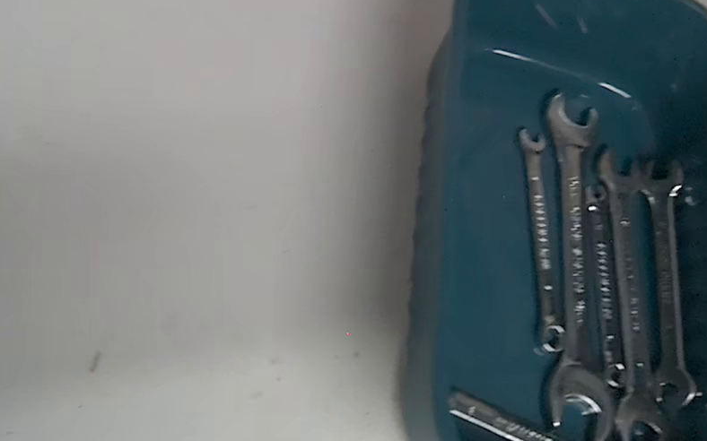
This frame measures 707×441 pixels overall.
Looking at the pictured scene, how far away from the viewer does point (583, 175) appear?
0.326 meters

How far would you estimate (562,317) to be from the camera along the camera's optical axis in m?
0.295

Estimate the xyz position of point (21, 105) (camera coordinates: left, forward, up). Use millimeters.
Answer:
(143, 257, 47)

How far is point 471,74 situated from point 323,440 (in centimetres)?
18.9

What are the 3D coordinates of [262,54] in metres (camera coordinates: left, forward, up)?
(0.045, 0.296, 0.078)

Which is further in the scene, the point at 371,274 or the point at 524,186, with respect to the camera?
the point at 524,186

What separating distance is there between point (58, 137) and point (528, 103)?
0.774 feet

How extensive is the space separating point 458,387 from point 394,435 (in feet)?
0.113

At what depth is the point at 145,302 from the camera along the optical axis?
24.8 centimetres

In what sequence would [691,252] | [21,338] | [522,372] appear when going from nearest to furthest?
[21,338] → [522,372] → [691,252]

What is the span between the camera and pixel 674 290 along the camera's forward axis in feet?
1.003

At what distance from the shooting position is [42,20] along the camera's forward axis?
0.271 m

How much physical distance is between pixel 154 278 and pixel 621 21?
26.4cm

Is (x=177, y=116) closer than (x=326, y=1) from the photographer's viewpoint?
Yes

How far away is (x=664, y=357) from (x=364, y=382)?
5.96 inches

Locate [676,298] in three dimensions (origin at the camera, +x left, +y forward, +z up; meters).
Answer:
(-0.161, 0.304, -0.036)

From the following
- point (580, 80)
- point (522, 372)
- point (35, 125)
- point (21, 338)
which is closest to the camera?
point (21, 338)

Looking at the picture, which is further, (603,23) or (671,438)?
(603,23)

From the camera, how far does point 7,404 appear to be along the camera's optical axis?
0.225m

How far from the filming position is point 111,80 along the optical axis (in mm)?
271

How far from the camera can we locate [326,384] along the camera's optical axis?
258mm

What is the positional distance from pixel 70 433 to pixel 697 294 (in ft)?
0.945

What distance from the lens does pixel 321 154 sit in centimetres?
28.9
